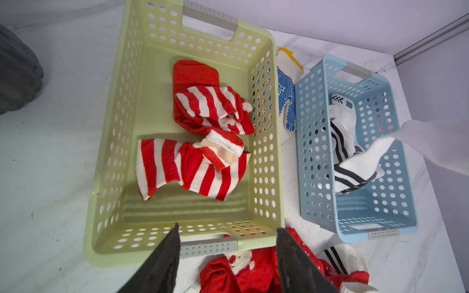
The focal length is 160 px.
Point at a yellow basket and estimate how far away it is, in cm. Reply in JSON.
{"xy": [129, 224], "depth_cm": 22.2}
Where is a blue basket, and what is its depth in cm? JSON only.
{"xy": [372, 213], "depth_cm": 36.6}
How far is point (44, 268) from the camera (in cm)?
18.8
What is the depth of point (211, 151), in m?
0.252
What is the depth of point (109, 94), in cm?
17.0
